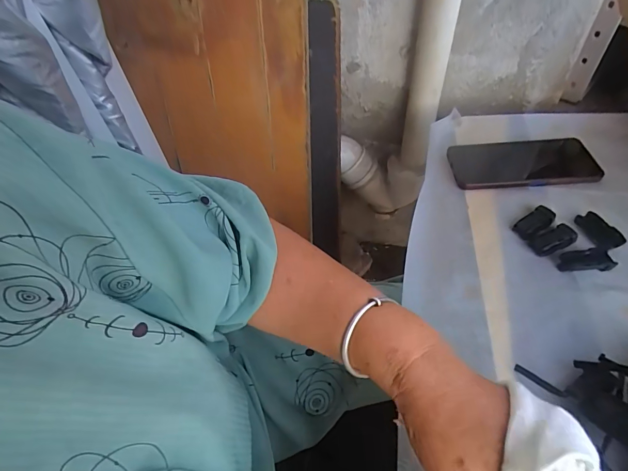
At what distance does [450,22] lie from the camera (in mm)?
511

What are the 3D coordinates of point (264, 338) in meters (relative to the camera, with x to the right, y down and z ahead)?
(-0.053, 0.110, 0.411)

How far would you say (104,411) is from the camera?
0.589 feet

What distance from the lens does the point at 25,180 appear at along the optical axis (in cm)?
16.7

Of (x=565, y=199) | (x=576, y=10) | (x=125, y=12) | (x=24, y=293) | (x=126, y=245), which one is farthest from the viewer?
(x=125, y=12)

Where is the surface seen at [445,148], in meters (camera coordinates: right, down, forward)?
(0.171, -0.113, 0.500)

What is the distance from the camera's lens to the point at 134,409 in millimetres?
192

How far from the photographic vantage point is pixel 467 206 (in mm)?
441

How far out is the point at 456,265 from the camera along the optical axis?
1.310 ft

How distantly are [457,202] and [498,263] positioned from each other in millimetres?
91

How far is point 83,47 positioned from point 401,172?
512mm

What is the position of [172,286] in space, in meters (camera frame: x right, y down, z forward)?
(-0.086, 0.031, 0.233)

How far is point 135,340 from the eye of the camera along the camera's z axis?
0.208 metres

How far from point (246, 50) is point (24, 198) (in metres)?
0.442

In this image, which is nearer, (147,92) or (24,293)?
(24,293)

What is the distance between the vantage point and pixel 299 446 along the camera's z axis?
436 millimetres

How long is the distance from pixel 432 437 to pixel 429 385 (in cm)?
2.6

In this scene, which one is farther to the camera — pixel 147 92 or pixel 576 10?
pixel 147 92

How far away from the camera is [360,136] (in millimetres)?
749

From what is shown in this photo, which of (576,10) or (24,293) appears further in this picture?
(576,10)

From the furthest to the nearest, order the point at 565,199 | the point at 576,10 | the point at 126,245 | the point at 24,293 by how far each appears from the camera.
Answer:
1. the point at 576,10
2. the point at 565,199
3. the point at 126,245
4. the point at 24,293

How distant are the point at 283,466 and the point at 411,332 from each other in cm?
31.8
